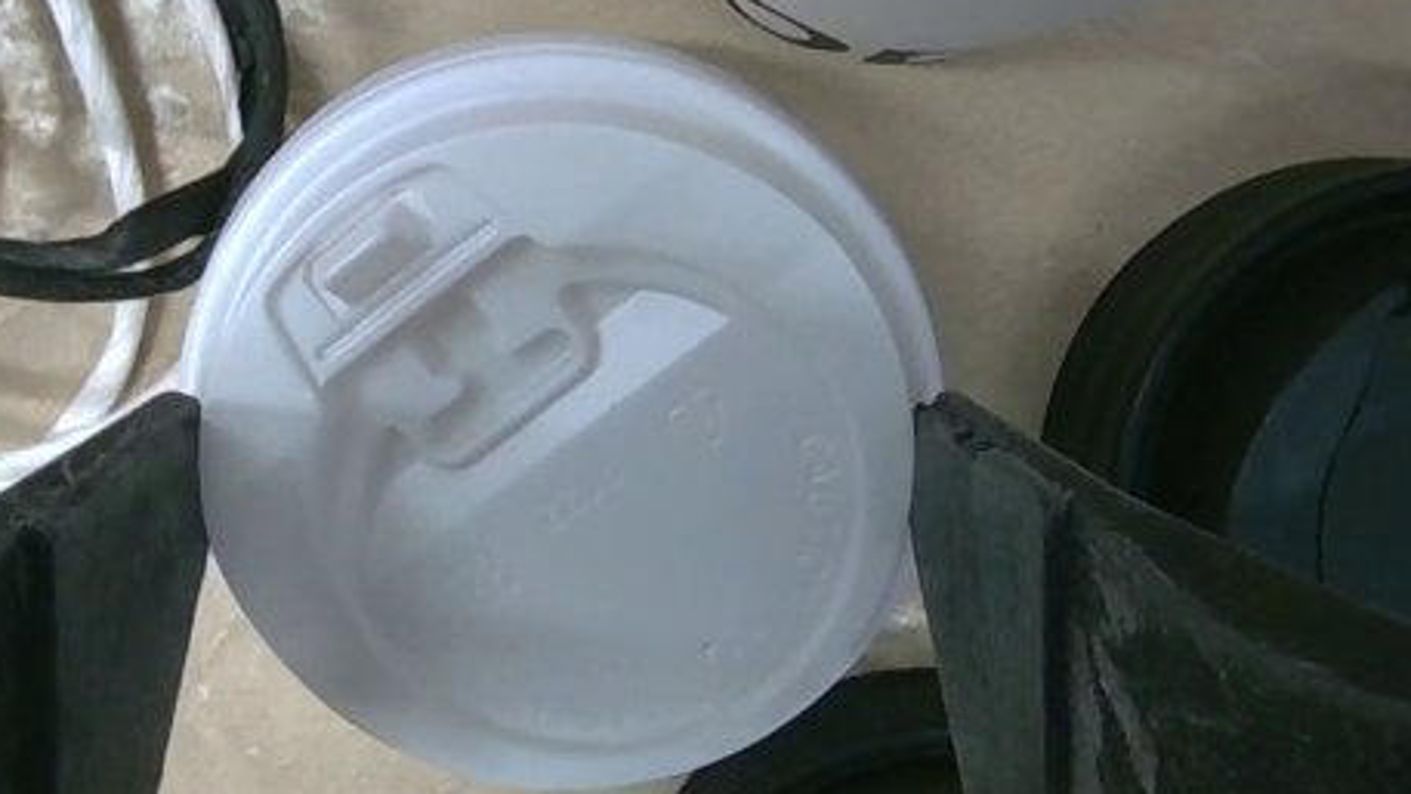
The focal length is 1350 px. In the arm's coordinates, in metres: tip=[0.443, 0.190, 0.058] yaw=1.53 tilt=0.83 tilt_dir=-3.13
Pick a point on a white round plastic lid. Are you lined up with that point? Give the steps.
White round plastic lid: at (563, 356)
Spot straight below the gripper: (560, 421)
Gap right in the image ~ 0.001 m
Gap up in the image ~ 0.008 m
Image right, in the arm's axes = (cos(yaw), sin(yaw)) = (cos(1.53), sin(1.53)) = (0.041, 0.999)
Image up, in the arm's axes = (-sin(yaw), cos(yaw)) = (-0.999, 0.041)
Move = gap right * image right + gap up * image up = 0.001 * (0.041, 0.999) + 0.008 * (-0.999, 0.041) = (-0.008, 0.001) m
Goal = tip + move = (0.443, 0.190) + (-0.008, 0.001) = (0.435, 0.191) m
Distance to move = sqrt((-0.008)**2 + 0.001**2) = 0.008 m
Lined up (within 0.02 m)? 0.008 < 0.02, so yes
